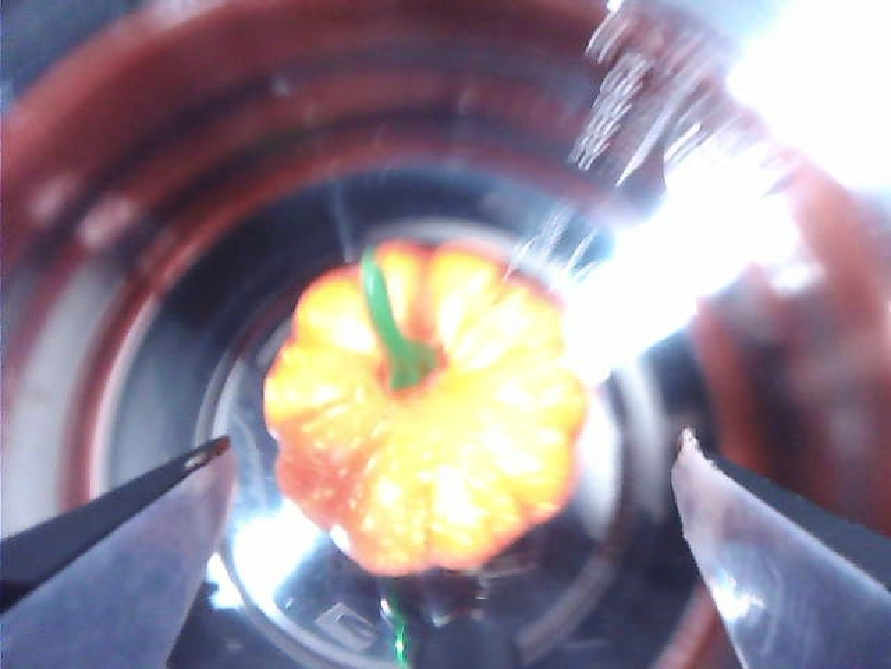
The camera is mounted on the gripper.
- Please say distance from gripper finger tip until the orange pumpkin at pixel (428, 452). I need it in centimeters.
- 0.7 centimeters.
